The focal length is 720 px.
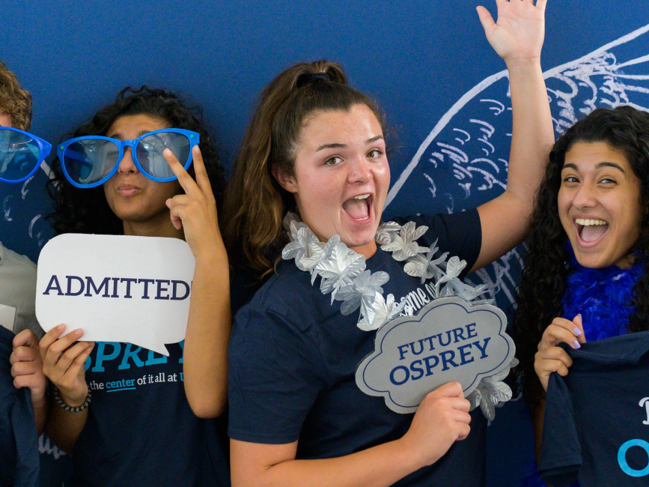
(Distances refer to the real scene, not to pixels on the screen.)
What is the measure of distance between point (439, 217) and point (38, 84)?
1246 mm

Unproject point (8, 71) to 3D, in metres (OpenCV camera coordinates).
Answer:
(-0.80, -0.44, 1.74)

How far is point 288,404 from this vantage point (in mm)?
1459

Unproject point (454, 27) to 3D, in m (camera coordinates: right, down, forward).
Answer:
(0.39, -0.66, 2.26)

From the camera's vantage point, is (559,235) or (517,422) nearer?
(559,235)

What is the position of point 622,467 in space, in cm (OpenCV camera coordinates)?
(64, 49, 164)

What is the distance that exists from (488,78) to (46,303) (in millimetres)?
1480

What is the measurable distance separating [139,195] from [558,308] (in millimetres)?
1130

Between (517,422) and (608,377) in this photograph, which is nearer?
(608,377)

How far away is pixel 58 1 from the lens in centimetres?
207

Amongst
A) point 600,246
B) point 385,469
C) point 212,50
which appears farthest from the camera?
point 212,50

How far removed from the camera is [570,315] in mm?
1859

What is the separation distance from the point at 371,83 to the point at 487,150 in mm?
419

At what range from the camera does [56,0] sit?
2.07 metres

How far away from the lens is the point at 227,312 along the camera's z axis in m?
1.62

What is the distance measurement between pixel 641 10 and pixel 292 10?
3.54ft

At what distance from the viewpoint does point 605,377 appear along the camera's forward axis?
167 centimetres

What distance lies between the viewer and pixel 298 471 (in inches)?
56.9

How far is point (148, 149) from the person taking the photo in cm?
179

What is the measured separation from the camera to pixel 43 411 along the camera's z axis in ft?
5.70

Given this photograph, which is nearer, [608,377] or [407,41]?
[608,377]

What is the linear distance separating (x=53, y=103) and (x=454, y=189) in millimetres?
1266

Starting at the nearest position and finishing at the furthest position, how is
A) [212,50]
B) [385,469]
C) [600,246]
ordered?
[385,469], [600,246], [212,50]
